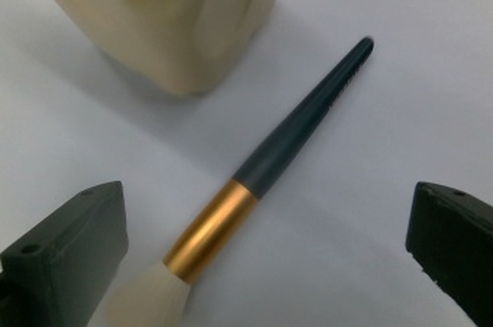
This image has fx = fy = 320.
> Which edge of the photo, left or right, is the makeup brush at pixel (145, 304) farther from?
right
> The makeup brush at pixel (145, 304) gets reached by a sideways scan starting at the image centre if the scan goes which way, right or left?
left
